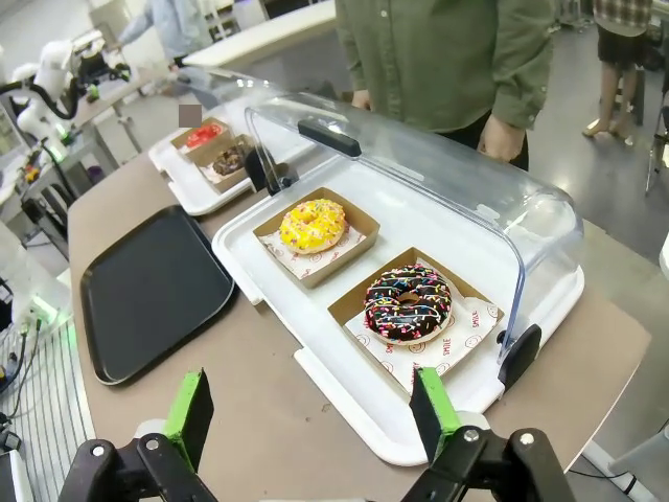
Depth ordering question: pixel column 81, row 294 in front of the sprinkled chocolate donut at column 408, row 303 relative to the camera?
no
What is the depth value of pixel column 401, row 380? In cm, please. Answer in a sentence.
Seen from the camera, pixel column 401, row 380 lies at a depth of 35.8 cm.
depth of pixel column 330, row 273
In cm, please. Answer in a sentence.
Pixel column 330, row 273 lies at roughly 47.4 cm from the camera.
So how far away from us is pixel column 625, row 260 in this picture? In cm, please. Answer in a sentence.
Pixel column 625, row 260 is at a depth of 120.4 cm.
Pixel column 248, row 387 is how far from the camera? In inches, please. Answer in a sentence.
Looking through the camera, pixel column 248, row 387 is about 16.0 in away.
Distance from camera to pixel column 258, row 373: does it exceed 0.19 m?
yes
